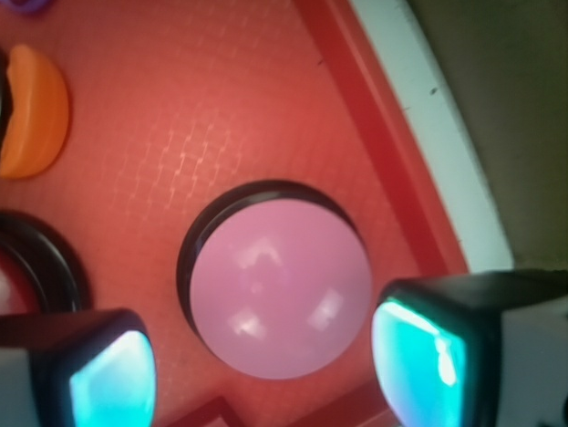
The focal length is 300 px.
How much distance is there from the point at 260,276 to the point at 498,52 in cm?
14.2

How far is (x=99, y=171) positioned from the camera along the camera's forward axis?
12.9cm

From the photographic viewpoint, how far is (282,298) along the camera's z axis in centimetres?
11.1

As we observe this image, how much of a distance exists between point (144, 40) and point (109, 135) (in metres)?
0.05

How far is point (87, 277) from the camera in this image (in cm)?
13.0

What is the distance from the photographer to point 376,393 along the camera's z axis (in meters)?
0.15

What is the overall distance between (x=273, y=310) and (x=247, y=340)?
0.050ft

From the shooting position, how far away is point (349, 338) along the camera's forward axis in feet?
0.39

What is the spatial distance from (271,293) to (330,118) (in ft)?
0.29

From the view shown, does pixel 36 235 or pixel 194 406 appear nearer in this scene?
pixel 36 235

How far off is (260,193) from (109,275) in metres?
0.08

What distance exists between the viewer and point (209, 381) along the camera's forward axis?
144 mm

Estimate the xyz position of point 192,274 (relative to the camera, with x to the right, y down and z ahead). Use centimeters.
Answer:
(-3.3, 2.2, 10.7)

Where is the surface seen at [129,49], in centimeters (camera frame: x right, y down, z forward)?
(-6.9, -7.4, 12.9)

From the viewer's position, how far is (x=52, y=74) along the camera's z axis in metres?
0.12

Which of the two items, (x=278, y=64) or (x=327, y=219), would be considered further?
(x=278, y=64)

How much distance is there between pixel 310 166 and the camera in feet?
0.48

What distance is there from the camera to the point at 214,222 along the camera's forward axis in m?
0.12

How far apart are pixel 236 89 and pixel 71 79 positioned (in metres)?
0.07

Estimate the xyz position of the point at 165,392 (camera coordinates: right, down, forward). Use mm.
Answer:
(-58, 89, 140)
